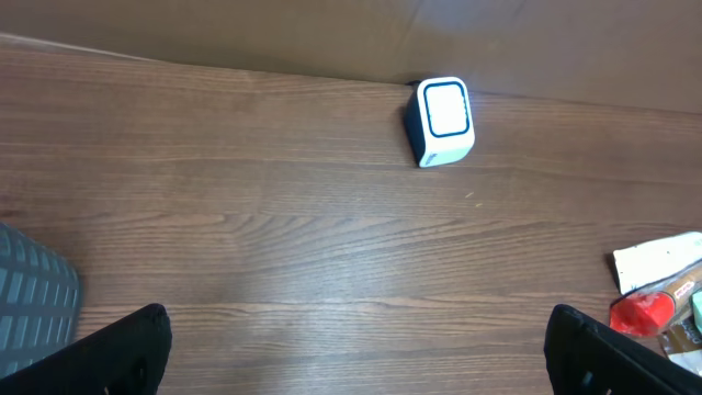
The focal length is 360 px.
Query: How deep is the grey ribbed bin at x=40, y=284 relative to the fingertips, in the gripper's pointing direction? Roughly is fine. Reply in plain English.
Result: Along the gripper's pointing direction, the grey ribbed bin at x=40, y=284 lies ahead of the fingertips by 8 in.
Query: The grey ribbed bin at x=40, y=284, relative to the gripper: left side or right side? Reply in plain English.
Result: The side of the gripper that the grey ribbed bin at x=40, y=284 is on is the left.
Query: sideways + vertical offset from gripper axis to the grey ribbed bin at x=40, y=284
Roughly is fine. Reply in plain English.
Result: The alignment correction needed for the grey ribbed bin at x=40, y=284 in the tool frame is 12 in left and 6 in down.
